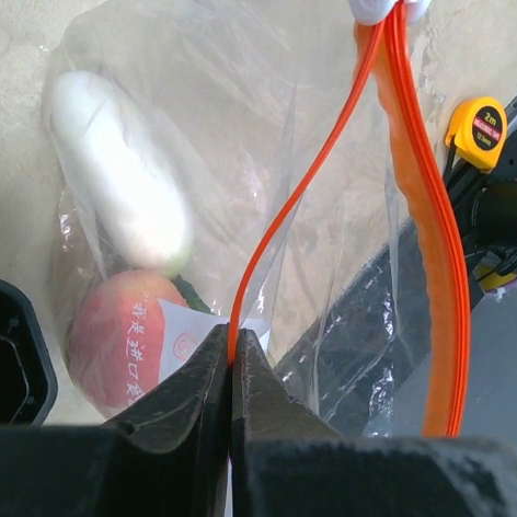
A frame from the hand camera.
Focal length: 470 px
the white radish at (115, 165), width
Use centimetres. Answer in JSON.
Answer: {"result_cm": 5.7}
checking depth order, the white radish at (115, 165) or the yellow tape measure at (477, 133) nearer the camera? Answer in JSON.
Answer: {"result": "white radish"}
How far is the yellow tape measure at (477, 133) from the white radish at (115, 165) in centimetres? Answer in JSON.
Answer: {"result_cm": 32.8}
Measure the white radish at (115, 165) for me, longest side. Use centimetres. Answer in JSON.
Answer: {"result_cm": 13.4}
